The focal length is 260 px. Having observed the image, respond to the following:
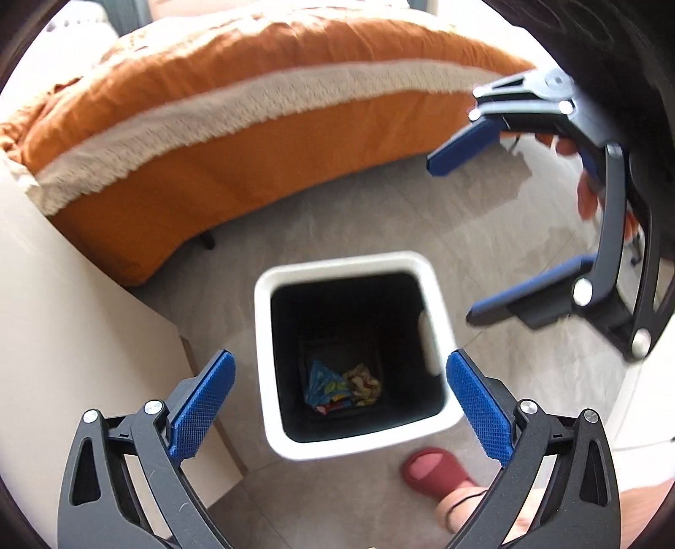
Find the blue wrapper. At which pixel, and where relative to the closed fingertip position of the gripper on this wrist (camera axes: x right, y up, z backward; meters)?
(323, 380), offset (-0.026, -0.141, -0.312)

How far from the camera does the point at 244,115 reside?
0.33 m

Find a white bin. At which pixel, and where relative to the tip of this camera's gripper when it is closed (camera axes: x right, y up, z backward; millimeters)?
(437,296), offset (114, 19, -153)

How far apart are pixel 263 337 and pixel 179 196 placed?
0.34m

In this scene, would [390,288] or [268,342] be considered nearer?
[268,342]

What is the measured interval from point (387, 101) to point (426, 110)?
0.13 metres

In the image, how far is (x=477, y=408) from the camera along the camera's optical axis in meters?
0.08

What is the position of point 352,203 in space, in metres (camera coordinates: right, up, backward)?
(0.041, 0.224, -0.719)

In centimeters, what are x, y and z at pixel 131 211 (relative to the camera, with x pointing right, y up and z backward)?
(-35.6, 12.2, -33.1)

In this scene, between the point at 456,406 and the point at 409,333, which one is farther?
the point at 409,333

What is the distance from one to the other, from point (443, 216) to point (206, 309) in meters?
0.70

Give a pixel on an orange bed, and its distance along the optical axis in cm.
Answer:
[220,127], 32.0 cm

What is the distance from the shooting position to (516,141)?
1020mm

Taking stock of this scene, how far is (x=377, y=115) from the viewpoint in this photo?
0.46 metres

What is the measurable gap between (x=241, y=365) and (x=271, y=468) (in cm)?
23.5

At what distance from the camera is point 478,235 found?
697 millimetres

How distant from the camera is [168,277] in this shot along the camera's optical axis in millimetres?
593

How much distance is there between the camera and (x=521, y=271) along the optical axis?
653mm

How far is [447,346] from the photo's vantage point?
0.26m

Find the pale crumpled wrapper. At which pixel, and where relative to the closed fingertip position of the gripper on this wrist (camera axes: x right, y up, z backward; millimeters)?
(363, 379), offset (49, -148, -335)

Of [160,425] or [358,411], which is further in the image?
[358,411]
